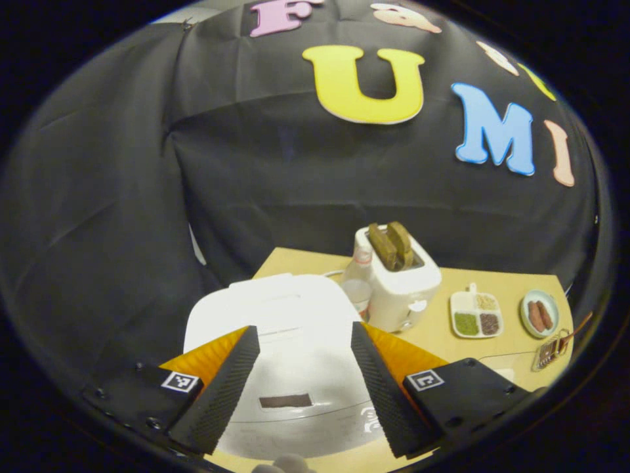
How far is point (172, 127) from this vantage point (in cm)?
43.0

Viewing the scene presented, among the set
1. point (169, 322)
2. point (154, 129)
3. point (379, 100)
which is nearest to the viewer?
point (379, 100)

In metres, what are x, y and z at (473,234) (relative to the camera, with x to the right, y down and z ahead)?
(0.443, -0.007, 0.463)

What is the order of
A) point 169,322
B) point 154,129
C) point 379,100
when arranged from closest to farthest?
point 379,100 < point 154,129 < point 169,322

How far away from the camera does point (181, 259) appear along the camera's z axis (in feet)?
1.949

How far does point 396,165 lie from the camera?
0.418 m

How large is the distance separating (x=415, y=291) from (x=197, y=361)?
33.0cm

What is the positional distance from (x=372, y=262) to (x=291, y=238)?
0.286 m

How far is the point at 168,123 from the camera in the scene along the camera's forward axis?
421mm

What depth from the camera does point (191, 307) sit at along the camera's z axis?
63.7 centimetres

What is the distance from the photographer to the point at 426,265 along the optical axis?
349 mm

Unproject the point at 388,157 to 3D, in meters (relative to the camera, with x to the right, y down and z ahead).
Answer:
(0.163, -0.196, 0.414)

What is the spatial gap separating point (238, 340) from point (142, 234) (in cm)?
55.0

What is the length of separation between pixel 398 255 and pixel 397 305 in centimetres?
10.9

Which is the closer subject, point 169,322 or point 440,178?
point 440,178

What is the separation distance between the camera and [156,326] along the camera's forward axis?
0.476 metres

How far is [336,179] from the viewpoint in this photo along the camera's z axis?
0.469 metres

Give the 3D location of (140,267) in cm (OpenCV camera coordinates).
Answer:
(-49.7, 9.8, 43.9)

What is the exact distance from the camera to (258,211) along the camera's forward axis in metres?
0.560

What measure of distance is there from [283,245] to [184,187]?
0.382m

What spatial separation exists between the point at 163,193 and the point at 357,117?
572mm

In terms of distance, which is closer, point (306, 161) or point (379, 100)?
point (379, 100)
